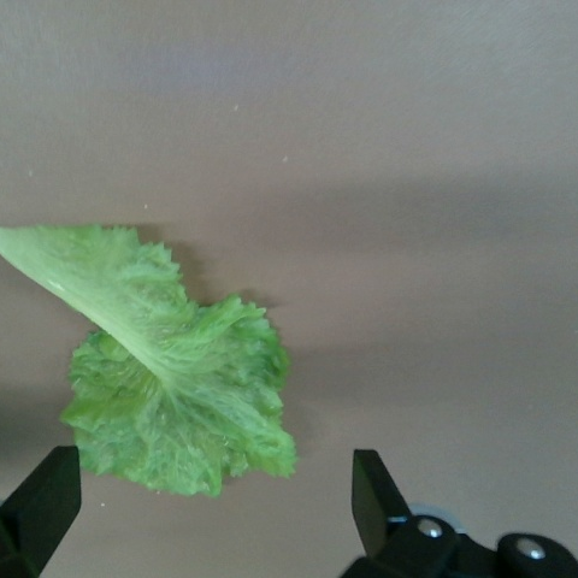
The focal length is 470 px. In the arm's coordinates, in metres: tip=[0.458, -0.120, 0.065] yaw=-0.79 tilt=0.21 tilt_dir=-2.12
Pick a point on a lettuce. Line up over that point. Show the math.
Lettuce: at (174, 410)
Spot straight below the gripper: (220, 378)
Error right in the image ≈ -0.022 m
Error up in the image ≈ -0.014 m
Image right, in the arm's axes = (cos(yaw), sin(yaw)) = (cos(-0.79), sin(-0.79)) = (0.704, -0.710)
Image up, in the arm's axes = (-sin(yaw), cos(yaw)) = (0.710, 0.704)
Move = error right × image right + error up × image up = -0.022 × (0.704, -0.710) + (-0.014) × (0.710, 0.704) = (-0.025, 0.006) m
Goal = tip + move = (0.458, -0.120) + (-0.025, 0.006) = (0.433, -0.114) m
Length of the move = √((-0.025)² + 0.006²) = 0.026 m
Lined up to begin with (within 0.02 m)? 0.026 ≥ 0.02, so no
